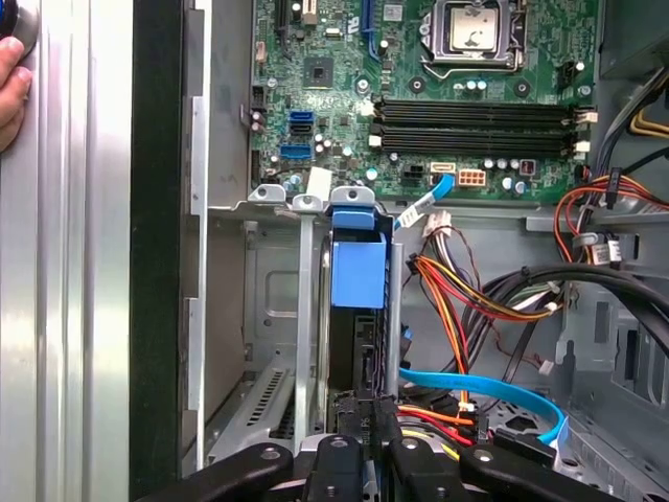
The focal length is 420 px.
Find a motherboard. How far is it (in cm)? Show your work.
Pixel: (393, 94)
Edges: (252, 94), (592, 101)
Apparent size = √((592 − 252)² + (101 − 94)²) = 340 px
Actual size ≈ 24.5 cm
Distance = focal length × actual size ÷ apparent size = 420 × 24.5 ÷ 340 = 30.3 cm
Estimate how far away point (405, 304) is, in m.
0.320
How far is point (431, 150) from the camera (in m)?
0.296
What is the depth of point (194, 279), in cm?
16.2
